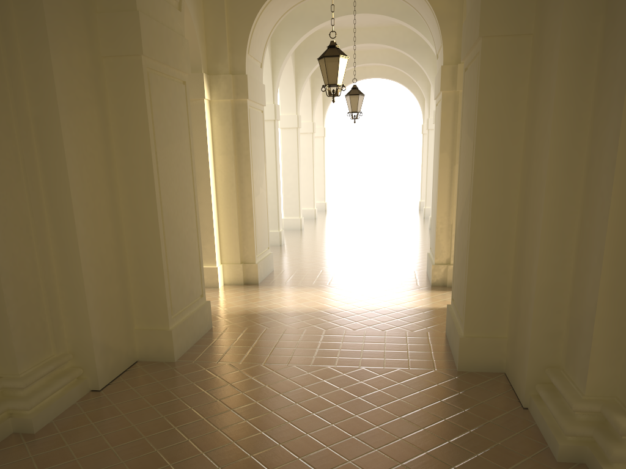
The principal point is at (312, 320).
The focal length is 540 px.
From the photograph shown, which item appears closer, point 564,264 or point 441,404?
point 564,264

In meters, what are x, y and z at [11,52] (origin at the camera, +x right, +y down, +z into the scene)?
(-2.77, -2.46, 4.93)

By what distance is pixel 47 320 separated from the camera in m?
5.59

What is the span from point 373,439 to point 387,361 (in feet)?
6.50

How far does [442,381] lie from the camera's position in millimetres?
6044

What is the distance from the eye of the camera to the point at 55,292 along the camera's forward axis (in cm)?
564

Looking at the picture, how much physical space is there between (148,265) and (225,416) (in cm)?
234

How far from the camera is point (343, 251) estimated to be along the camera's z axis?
1478cm

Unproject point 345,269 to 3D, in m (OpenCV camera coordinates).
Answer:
(0.75, -1.18, 12.44)

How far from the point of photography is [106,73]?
5.97 m

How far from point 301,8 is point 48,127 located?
11.3m

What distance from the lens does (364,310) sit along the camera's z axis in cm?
897

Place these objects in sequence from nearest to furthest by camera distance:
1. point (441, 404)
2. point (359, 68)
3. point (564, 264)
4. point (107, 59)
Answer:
point (564, 264)
point (441, 404)
point (107, 59)
point (359, 68)

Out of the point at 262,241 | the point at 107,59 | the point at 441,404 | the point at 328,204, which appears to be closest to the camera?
the point at 441,404

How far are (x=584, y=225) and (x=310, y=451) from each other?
3.03 m

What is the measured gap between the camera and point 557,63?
4468 mm

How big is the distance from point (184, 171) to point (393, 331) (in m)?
3.67

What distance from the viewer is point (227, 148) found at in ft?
33.9

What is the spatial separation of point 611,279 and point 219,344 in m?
4.94

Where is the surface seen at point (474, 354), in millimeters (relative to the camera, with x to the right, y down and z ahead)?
(1884, 404, 6236)

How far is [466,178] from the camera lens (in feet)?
20.5

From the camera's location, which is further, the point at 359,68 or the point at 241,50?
the point at 359,68
